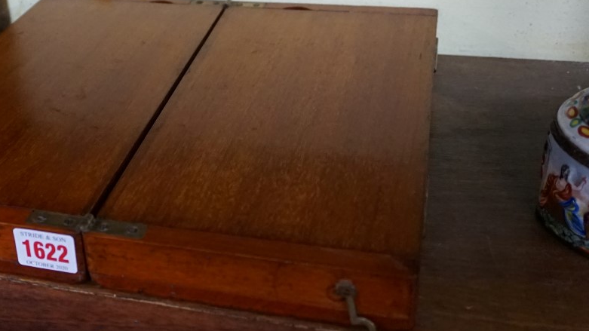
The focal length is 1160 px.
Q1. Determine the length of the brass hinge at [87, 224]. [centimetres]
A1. 6.5 cm

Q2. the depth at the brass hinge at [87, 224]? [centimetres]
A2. 63.8 cm

